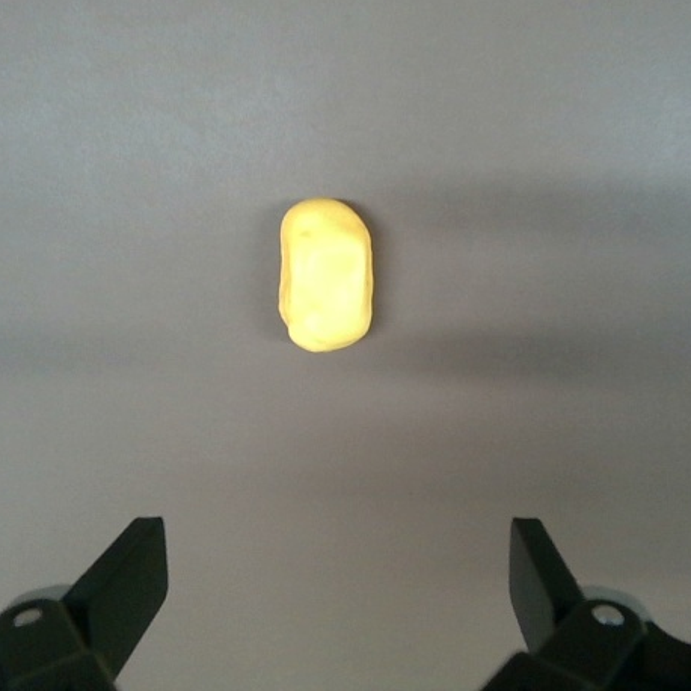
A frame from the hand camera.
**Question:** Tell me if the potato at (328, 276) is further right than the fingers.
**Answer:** No.

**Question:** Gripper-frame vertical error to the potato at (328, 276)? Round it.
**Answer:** You'd move 0.08 metres up.

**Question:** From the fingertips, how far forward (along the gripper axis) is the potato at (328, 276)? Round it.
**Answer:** 0.16 metres from the fingertips.

